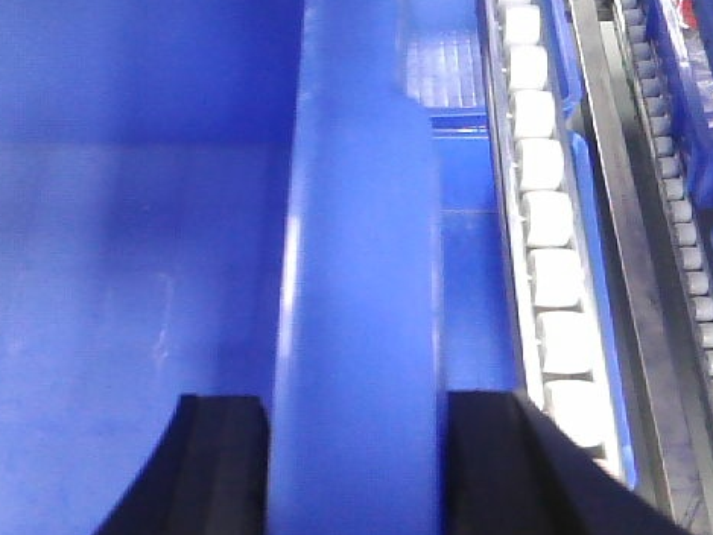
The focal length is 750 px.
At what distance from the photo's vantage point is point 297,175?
10.7 cm

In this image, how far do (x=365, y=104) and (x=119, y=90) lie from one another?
7.38 inches

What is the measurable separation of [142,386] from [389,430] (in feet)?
0.644

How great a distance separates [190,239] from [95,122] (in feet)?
0.196

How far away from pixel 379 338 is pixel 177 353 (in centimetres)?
19.2

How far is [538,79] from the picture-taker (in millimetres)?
398

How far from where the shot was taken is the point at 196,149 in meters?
0.306

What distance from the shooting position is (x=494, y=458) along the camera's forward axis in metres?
0.097

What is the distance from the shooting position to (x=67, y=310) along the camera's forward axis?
0.920ft

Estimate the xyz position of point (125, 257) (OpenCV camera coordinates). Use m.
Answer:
(-0.089, -0.004, 0.289)

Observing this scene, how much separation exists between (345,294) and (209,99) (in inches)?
7.73

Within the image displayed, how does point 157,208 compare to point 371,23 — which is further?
point 157,208

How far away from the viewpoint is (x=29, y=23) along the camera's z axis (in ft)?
0.780

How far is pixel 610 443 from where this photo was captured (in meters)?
0.363

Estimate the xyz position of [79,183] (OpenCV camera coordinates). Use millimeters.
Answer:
(-113, -34, 304)

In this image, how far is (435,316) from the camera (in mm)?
97

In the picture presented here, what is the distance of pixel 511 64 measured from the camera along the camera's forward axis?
0.407m

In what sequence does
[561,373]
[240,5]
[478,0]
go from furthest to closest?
1. [478,0]
2. [561,373]
3. [240,5]

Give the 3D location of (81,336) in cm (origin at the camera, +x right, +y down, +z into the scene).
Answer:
(-10.1, 2.5, 27.7)

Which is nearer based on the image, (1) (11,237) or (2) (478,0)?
(1) (11,237)

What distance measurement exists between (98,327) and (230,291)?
0.050 m

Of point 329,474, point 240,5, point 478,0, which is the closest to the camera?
point 329,474

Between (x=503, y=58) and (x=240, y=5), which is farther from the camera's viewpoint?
(x=503, y=58)
